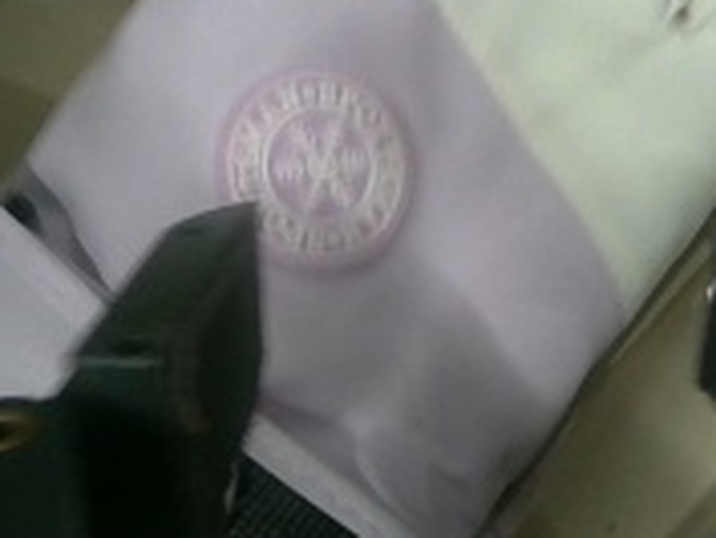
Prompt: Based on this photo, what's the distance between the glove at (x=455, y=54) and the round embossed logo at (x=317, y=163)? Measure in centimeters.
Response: 2.8 cm

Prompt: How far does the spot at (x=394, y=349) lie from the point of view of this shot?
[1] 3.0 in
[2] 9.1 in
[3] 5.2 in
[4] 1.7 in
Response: [3]

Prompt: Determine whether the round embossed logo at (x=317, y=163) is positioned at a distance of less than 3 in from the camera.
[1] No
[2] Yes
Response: [1]

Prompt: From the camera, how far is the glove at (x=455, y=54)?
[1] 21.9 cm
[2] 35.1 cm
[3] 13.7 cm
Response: [3]

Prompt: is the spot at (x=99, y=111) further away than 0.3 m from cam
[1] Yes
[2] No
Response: [2]

